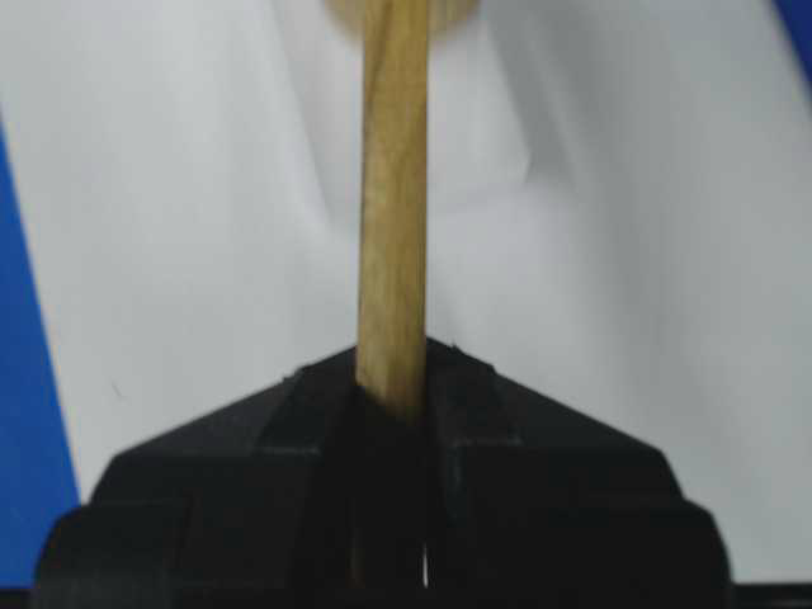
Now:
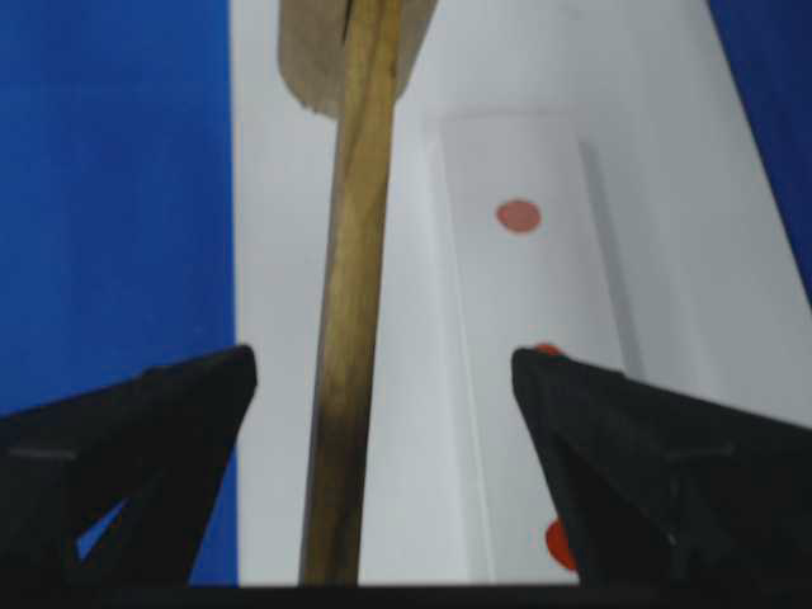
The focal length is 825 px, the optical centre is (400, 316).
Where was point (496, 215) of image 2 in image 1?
out of view
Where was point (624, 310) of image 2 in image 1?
out of view
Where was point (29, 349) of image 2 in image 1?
out of view
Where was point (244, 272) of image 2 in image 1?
out of view
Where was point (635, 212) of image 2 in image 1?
out of view
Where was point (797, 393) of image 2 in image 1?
out of view
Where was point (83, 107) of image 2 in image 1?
out of view
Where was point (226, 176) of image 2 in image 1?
out of view
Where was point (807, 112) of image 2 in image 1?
out of view
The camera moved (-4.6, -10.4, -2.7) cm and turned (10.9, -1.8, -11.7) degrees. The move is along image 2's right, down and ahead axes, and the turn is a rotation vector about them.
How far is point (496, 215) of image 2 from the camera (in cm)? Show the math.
Match in image 1: out of view, so can't triangulate
Estimated depth ≈ 31.6 cm
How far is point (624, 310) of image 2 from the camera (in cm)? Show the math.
Match in image 1: out of view, so can't triangulate
Estimated depth ≈ 31.8 cm
